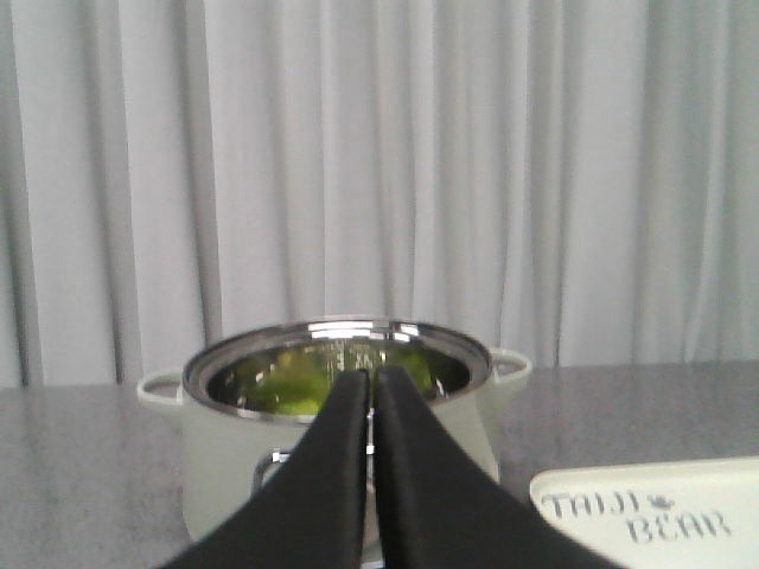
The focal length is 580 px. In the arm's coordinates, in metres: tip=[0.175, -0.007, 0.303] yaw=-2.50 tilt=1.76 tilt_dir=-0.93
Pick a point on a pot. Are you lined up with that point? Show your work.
Pot: pixel (230, 423)
Going straight down, the gripper lands: below the image
Gap right in the image ≈ -0.082 m
Gap up in the image ≈ 0.223 m
Image right, in the arm's axes = (cos(yaw), sin(yaw)) = (cos(-2.50), sin(-2.50)) = (-0.801, -0.598)
Image up, in the arm's axes = (-sin(yaw), cos(yaw)) = (0.598, -0.801)
Move = gap right × image right + gap up × image up = -0.082 × (-0.801, -0.598) + 0.223 × (0.598, -0.801) = (0.199, -0.130) m
New position = tip + move = (0.175, -0.007) + (0.199, -0.130) = (0.374, -0.137) m
Length of the move = √(0.199² + (-0.130)²) = 0.238 m
Lined up (within 0.02 m)? 0.238 ≥ 0.02, so no
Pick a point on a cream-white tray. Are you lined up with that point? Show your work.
Cream-white tray: pixel (662, 515)
Going straight down, the gripper lands: below the image
Gap right in the image ≈ 0.231 m
Gap up in the image ≈ 0.297 m
Image right, in the arm's axes = (cos(yaw), sin(yaw)) = (cos(-2.50), sin(-2.50)) = (-0.801, -0.598)
Image up, in the arm's axes = (-sin(yaw), cos(yaw)) = (0.598, -0.801)
Move = gap right × image right + gap up × image up = 0.231 × (-0.801, -0.598) + 0.297 × (0.598, -0.801) = (-0.007, -0.376) m
New position = tip + move = (0.175, -0.007) + (-0.007, -0.376) = (0.168, -0.383) m
Length of the move = √((-0.007)² + (-0.376)²) = 0.376 m
Lined up (within 0.02 m)? 0.376 ≥ 0.02, so no
